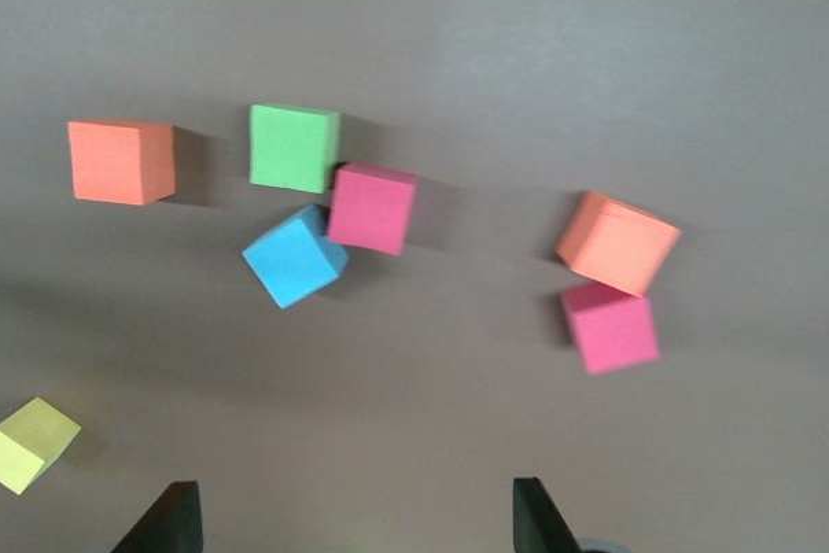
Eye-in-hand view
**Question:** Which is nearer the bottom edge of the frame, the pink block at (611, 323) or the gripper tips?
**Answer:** the gripper tips

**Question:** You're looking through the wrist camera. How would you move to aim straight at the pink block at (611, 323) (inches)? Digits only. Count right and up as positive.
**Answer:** [7.7, 0.1]

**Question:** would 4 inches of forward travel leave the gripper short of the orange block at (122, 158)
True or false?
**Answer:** true

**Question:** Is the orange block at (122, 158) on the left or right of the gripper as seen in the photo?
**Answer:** left

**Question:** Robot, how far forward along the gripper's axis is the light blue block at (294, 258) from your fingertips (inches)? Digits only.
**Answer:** 11.5

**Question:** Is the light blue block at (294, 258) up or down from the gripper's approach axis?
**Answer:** up

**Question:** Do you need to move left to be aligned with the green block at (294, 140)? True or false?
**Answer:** true

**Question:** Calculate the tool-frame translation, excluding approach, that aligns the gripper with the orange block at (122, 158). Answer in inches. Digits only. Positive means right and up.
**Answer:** [-8.0, 5.4]

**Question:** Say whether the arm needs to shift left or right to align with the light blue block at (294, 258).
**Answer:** left

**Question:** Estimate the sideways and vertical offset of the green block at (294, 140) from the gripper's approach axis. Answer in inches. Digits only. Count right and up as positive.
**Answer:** [-2.5, 5.9]

